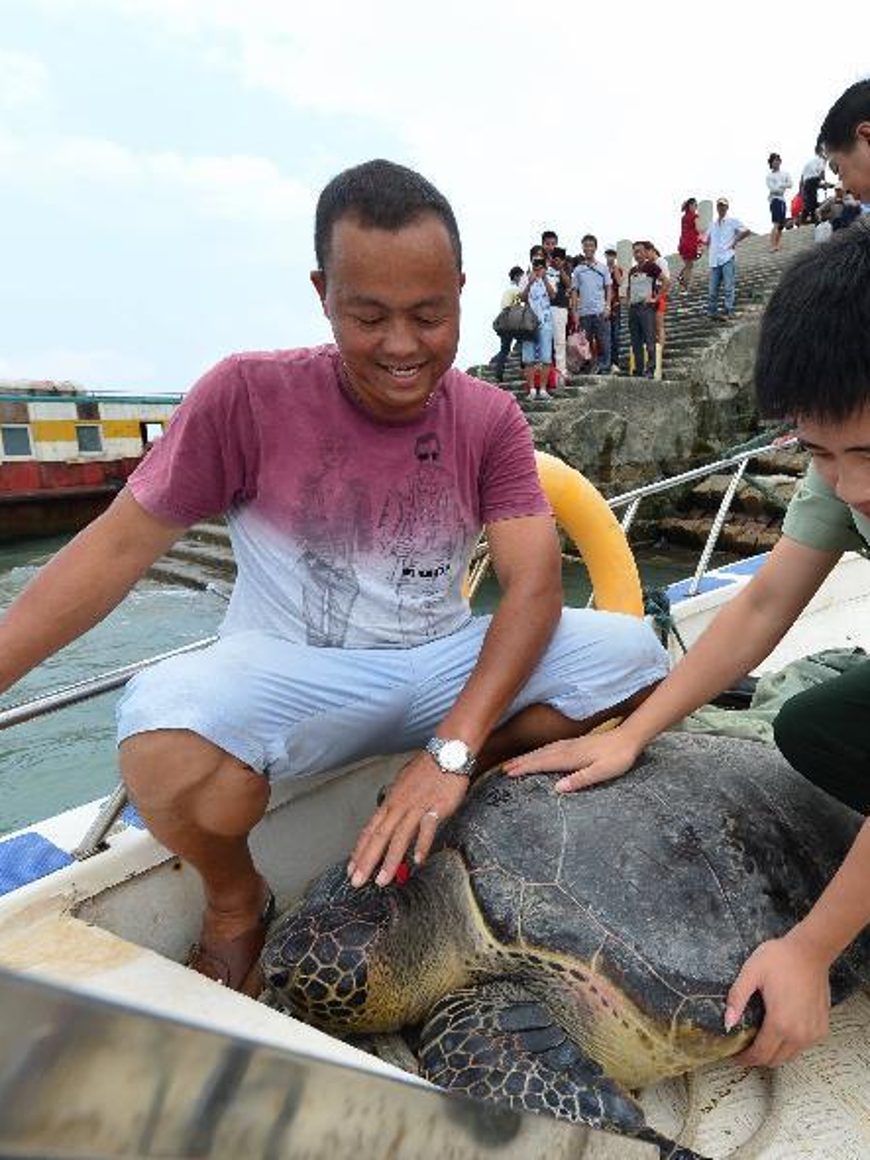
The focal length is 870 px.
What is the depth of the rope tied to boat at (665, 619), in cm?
312.5
